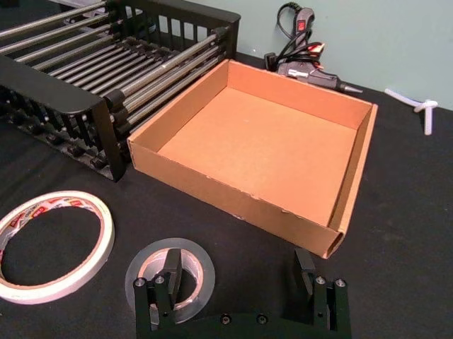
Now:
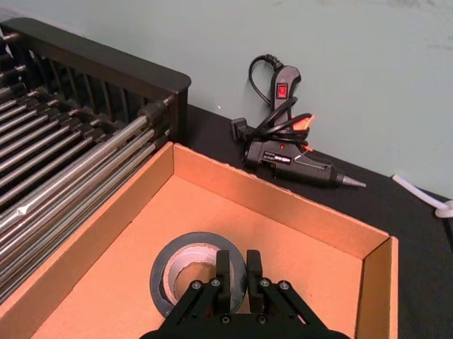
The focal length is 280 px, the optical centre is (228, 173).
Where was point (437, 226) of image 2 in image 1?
[414, 117]
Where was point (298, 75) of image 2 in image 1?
[312, 14]
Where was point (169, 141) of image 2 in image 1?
[226, 58]
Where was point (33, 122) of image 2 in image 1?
[128, 56]
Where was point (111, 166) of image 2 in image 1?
[197, 61]
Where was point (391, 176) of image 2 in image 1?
[383, 91]
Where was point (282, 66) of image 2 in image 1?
[301, 8]
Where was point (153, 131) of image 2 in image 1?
[217, 47]
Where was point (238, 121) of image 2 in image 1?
[269, 54]
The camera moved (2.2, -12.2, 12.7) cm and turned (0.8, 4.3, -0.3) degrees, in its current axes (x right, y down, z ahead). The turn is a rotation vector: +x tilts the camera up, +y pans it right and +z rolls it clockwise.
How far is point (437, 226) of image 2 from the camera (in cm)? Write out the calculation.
Same point in image 1: (414, 117)
Lens distortion: small
Corrected for the turn = (414, 117) rotated by (-0.8, -4.3, 0.3) degrees = (385, 124)
Parallax in y = 124 - 226 = -102 px
Pixels from centre = 124 - 173 = -49 px
Depth = (focal length * move down - pixels from centre * move ahead) / parallax = (280 * (-12.2) - (-49) * 12.7) / (-102) = (-3416 - (-622.3)) / (-102) = -2793.7 / (-102) = 27.4 cm
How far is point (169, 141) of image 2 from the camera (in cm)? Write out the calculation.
Same point in image 1: (226, 58)
Lens distortion: small
Corrected for the turn = (226, 58) rotated by (-0.8, -4.3, 0.3) degrees = (206, 62)
Parallax in y = 62 - 141 = -79 px
Pixels from centre = 62 - 173 = -111 px
Depth = (focal length * move down - pixels from centre * move ahead) / parallax = (280 * (-12.2) - (-111) * 12.7) / (-79) = (-3416 - (-1409.7)) / (-79) = -2006.3 / (-79) = 25.4 cm
